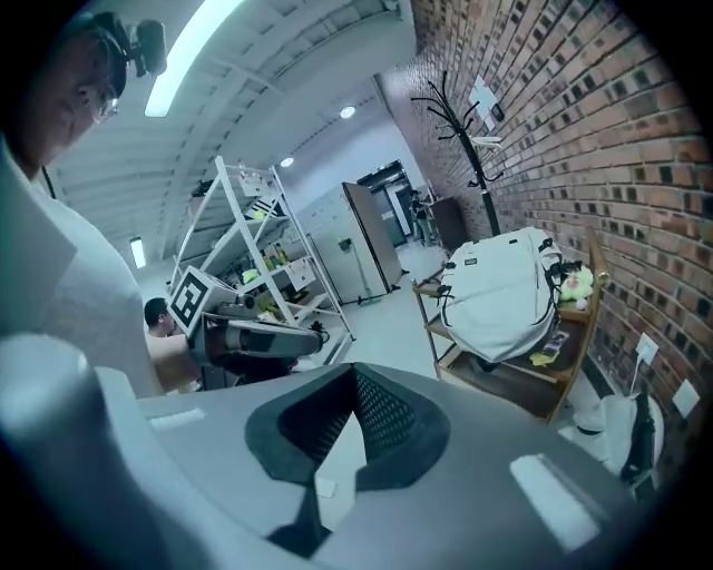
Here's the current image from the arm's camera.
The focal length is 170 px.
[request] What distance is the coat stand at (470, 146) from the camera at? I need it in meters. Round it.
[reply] 0.68 meters
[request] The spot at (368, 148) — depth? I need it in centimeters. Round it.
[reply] 502 centimeters
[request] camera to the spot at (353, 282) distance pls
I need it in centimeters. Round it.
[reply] 275 centimeters
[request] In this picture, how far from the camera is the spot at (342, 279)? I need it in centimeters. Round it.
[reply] 282 centimeters
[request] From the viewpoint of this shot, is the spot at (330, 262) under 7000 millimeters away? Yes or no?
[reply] Yes
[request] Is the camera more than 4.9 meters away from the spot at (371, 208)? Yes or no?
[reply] No
